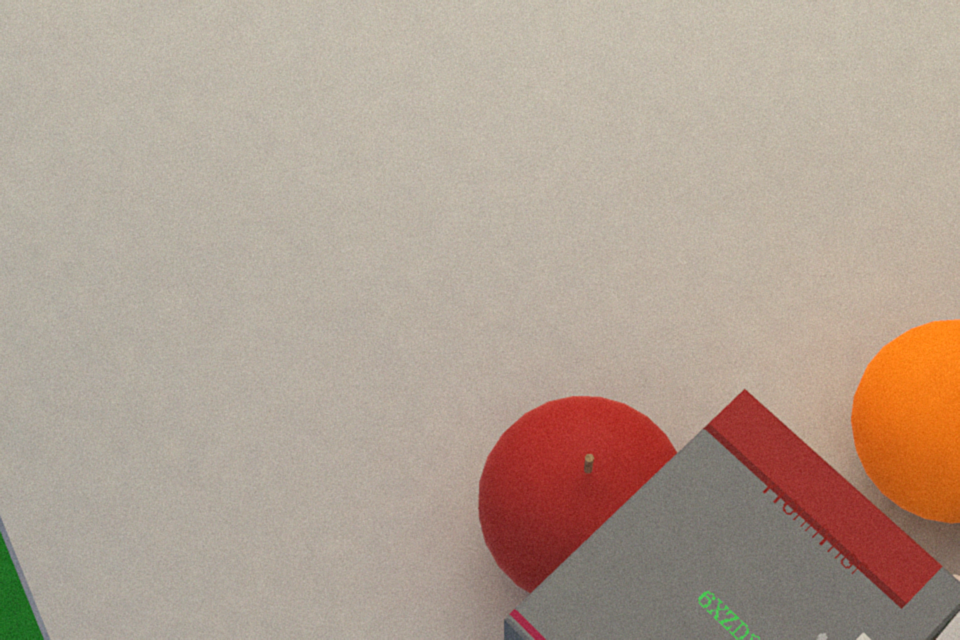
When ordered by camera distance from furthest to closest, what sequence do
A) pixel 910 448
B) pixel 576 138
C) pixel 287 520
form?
pixel 576 138 → pixel 287 520 → pixel 910 448

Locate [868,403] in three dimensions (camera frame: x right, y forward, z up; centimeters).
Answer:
(12.0, 58.0, -2.6)

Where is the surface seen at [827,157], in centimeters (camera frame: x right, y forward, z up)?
(12.2, 66.3, 5.7)

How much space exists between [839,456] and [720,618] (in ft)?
0.830

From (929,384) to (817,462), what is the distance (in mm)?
190

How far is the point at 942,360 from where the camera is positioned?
1.867 feet

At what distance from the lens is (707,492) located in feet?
1.264

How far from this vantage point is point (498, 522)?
0.562 meters

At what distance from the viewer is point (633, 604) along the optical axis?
376 millimetres

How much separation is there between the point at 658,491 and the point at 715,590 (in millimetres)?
23

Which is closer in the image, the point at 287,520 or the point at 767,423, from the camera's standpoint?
the point at 767,423

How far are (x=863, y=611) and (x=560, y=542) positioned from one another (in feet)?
0.602

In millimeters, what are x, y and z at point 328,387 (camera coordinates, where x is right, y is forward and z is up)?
(-51, 629, -23)

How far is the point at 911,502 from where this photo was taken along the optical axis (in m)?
0.579

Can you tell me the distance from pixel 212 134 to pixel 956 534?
290 millimetres

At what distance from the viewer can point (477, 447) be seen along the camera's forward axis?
0.620m

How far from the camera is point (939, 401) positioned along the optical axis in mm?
563

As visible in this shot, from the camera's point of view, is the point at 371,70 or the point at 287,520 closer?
the point at 287,520

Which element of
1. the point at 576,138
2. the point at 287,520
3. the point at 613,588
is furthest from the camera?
the point at 576,138

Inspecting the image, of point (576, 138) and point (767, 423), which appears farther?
point (576, 138)

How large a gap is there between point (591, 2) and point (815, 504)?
344mm

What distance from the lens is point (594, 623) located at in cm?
37.4

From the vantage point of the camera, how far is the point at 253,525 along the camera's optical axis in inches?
24.01
